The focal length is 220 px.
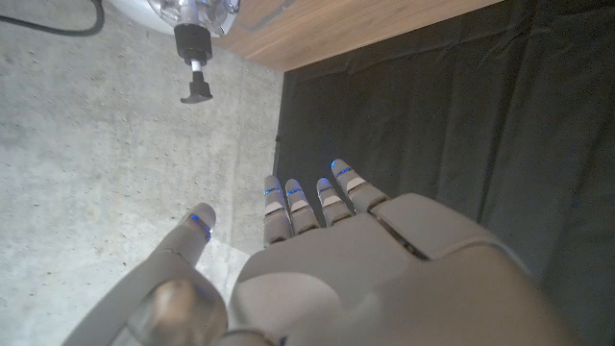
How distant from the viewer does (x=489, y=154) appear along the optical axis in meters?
0.413

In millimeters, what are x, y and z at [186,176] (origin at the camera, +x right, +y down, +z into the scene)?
(-451, -6, 838)

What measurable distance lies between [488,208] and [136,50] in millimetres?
1041

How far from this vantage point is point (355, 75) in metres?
0.658

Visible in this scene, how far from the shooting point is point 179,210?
33.14 inches

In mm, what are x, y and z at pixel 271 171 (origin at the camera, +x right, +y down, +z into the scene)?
(-151, -28, 1041)

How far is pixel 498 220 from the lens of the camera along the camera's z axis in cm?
40.4

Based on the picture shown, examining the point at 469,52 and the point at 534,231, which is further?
the point at 469,52

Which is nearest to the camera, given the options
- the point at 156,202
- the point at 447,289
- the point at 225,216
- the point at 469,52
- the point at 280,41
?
the point at 447,289

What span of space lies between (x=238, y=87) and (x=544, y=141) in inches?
35.50

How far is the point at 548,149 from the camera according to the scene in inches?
14.01

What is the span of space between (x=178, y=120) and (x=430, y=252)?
35.82 inches

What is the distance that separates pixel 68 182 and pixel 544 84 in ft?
3.808

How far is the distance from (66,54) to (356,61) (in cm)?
84.6

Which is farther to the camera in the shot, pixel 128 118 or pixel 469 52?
pixel 128 118

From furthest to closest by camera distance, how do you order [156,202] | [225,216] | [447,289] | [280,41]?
[225,216]
[156,202]
[280,41]
[447,289]

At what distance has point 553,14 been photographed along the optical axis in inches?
13.69

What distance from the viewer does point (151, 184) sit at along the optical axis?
2.544ft

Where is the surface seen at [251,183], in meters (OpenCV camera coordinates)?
(-0.238, 0.022, 0.995)

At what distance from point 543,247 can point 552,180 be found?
10.4 cm

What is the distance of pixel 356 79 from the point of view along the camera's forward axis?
2.149 ft

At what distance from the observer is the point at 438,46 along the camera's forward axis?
47.7cm

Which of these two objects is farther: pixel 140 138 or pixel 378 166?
pixel 140 138
